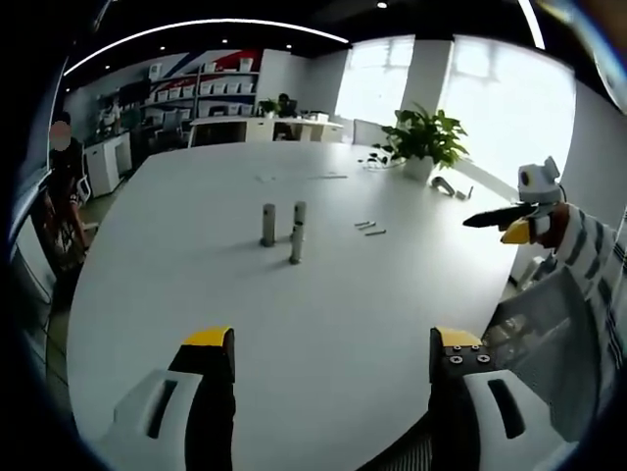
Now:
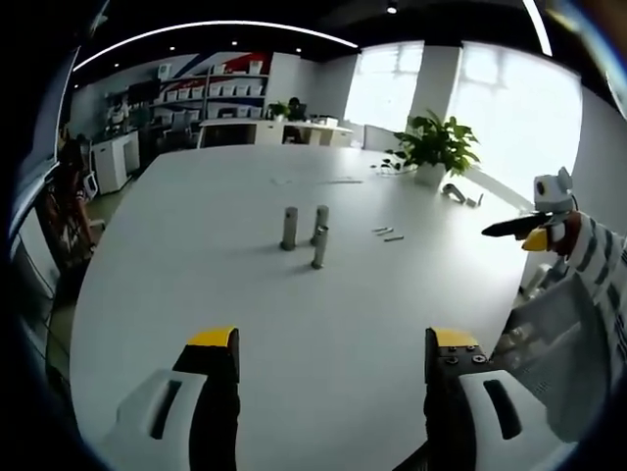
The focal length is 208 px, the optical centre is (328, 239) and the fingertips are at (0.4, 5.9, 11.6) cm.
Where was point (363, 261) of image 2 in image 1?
[345, 255]
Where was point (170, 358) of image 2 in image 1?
[166, 358]
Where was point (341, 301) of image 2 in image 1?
[320, 296]
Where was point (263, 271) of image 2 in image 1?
[244, 268]
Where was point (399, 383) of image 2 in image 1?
[388, 380]
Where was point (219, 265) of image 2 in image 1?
[204, 263]
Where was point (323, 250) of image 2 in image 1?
[300, 246]
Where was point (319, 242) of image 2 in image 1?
[296, 238]
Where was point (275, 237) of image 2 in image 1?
[256, 234]
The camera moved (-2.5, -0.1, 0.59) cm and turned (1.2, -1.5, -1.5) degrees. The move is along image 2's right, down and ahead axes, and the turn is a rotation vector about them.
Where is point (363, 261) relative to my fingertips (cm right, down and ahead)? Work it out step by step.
Same point in image 1: (345, 255)
Lens distortion: too large to triangulate
Depth ~ 32.6 cm
Right of the camera ~ 5.7 cm
Down from the camera ~ 3.4 cm
From the fingertips = (right, down, depth) - fingertips = (5.7, 3.4, 32.6) - (0.4, 5.9, 11.6) = (5.3, -2.5, 21.0) cm
Between the fingers? no
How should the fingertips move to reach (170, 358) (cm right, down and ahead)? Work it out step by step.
Same point in image 1: (166, 358)
Lens distortion: too large to triangulate
Depth ~ 13.7 cm
Right of the camera ~ -15.8 cm
Down from the camera ~ 11.9 cm
From the fingertips = (right, down, depth) - fingertips = (-15.8, 11.9, 13.7) - (0.4, 5.9, 11.6) = (-16.2, 6.0, 2.1) cm
Between the fingers? no
